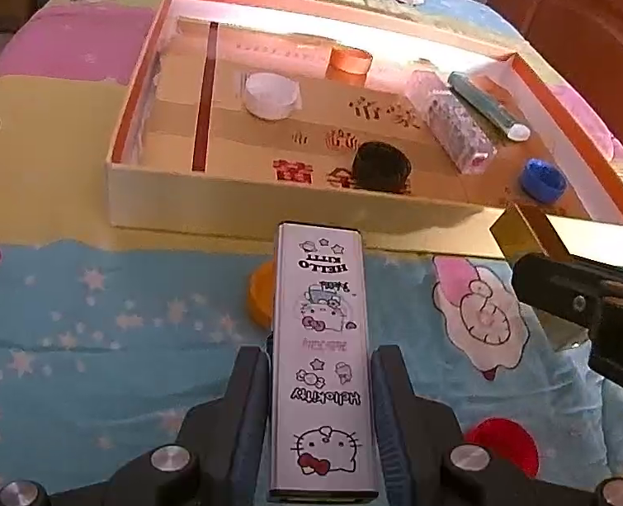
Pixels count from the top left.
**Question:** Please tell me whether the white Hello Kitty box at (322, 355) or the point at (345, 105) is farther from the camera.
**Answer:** point at (345, 105)

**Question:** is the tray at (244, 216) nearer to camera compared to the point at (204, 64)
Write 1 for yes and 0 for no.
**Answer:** 1

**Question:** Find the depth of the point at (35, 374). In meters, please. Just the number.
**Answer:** 0.150

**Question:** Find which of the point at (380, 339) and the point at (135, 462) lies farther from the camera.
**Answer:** point at (380, 339)

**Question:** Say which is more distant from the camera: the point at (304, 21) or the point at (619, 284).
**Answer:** point at (304, 21)

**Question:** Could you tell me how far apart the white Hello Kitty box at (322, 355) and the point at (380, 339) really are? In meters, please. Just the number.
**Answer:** 0.080

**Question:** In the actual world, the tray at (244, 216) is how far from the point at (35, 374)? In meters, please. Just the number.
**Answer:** 0.104

